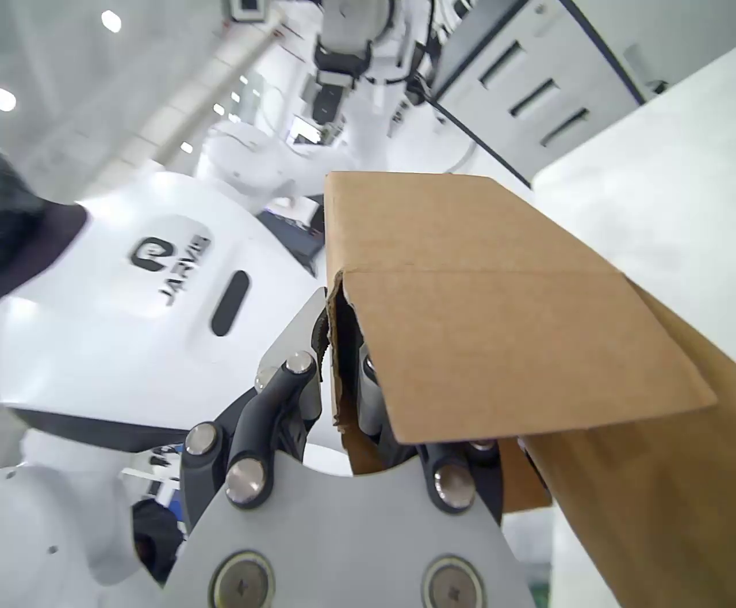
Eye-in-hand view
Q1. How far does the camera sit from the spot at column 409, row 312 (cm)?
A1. The spot at column 409, row 312 has a depth from the camera of 8.0 centimetres.

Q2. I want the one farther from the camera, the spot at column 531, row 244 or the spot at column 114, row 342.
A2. Out of the spot at column 531, row 244 and the spot at column 114, row 342, the one further from the camera is the spot at column 114, row 342.

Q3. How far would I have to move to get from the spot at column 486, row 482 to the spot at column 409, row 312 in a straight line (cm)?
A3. The vector from the spot at column 486, row 482 to the spot at column 409, row 312 has a length of 4.5 centimetres.

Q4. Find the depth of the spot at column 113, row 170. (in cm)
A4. The distance between the lens and the spot at column 113, row 170 is 360.0 centimetres.

